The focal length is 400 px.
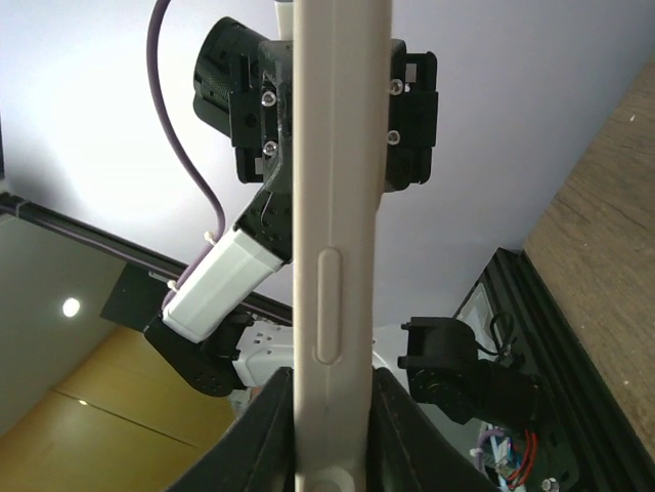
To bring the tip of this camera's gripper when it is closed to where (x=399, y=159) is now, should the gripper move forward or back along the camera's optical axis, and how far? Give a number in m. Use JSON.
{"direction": "forward", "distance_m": 0.100}

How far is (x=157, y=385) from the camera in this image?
3518 mm

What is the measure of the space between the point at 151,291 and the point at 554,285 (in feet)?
2.637

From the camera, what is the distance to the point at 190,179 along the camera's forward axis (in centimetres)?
70.7

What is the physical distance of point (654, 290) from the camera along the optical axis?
33.6 cm

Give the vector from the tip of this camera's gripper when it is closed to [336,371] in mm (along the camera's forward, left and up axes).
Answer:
(-22, 0, 12)

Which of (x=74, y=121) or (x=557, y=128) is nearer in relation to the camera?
(x=557, y=128)

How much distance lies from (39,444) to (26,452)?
8.8 cm

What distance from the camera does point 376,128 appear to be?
2.58 inches

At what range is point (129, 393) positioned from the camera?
11.195ft

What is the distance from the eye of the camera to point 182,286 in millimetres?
406

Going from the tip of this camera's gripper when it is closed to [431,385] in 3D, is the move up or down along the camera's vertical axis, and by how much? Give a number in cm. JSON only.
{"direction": "down", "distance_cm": 10.2}

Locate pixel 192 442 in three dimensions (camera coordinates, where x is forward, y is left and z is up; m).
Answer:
(3.325, 1.113, -1.646)

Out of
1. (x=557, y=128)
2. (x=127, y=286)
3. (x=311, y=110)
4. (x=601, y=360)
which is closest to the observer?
(x=311, y=110)

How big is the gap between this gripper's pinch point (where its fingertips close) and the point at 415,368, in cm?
31.7

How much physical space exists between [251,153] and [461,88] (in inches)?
18.37

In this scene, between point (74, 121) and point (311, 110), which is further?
point (74, 121)

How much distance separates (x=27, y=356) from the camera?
2.996m

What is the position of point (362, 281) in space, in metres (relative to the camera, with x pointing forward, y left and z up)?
(0.070, -0.007, -0.006)

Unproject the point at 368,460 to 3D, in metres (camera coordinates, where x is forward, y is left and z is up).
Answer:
(0.077, -0.008, -0.042)

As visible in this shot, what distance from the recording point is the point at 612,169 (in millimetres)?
452

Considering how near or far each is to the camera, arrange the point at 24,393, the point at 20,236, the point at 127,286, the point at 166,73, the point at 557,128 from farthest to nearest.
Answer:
the point at 24,393
the point at 20,236
the point at 127,286
the point at 166,73
the point at 557,128

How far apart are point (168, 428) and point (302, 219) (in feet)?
12.499

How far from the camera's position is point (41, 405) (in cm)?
328.4

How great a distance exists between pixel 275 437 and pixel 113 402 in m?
3.951

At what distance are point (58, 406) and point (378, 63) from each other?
4.171 m

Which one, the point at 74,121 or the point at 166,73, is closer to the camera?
the point at 166,73
